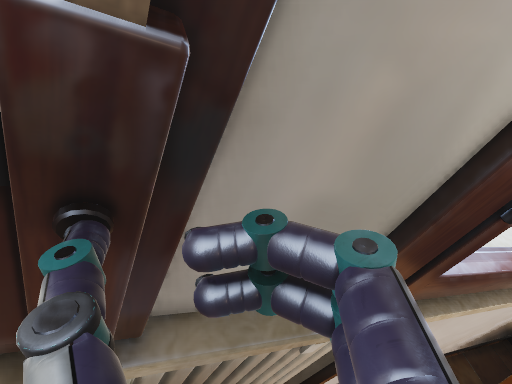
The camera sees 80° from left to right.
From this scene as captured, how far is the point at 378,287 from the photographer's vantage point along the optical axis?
0.062m

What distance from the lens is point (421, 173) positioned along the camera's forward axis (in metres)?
0.269

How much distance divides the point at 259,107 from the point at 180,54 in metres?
0.085

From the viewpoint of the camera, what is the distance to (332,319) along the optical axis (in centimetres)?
8.3

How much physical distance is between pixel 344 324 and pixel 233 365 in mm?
715

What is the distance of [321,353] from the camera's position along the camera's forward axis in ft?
2.782

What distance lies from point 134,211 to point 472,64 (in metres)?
0.219

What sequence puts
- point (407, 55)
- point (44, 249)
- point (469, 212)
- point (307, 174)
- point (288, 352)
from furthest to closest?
1. point (288, 352)
2. point (469, 212)
3. point (307, 174)
4. point (407, 55)
5. point (44, 249)

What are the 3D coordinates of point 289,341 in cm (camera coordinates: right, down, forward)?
(4.1, 18.2, 37.0)

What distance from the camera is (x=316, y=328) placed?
8.6 centimetres

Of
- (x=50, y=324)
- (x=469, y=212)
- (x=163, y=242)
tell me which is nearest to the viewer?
(x=50, y=324)

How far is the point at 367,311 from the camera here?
2.31 inches

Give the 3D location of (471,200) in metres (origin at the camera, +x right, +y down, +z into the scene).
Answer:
(0.203, 0.008, 0.286)

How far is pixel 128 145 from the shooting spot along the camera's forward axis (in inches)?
4.29

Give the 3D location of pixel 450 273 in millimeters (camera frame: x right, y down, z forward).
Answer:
(287, 120, 448)

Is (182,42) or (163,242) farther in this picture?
(163,242)

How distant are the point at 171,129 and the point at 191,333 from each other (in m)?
0.263

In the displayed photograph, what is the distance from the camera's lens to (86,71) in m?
0.087

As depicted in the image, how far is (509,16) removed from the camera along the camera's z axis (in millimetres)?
175

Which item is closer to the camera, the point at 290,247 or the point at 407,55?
the point at 290,247

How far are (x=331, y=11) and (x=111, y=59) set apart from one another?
108mm

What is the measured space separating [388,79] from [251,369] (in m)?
0.773

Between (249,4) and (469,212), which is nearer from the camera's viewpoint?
(249,4)
